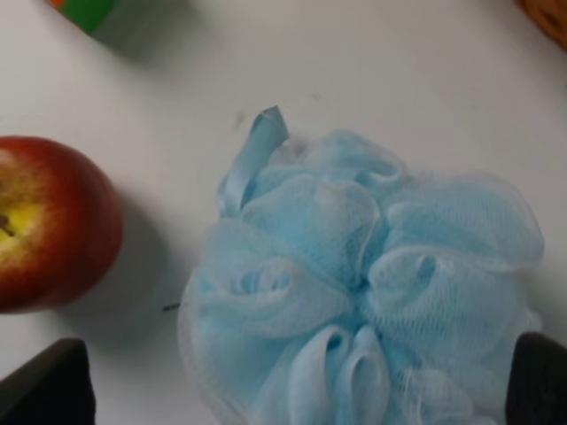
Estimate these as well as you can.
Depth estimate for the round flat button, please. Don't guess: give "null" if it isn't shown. null
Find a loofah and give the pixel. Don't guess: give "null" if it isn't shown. (354, 293)
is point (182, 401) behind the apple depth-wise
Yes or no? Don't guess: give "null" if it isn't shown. Yes.
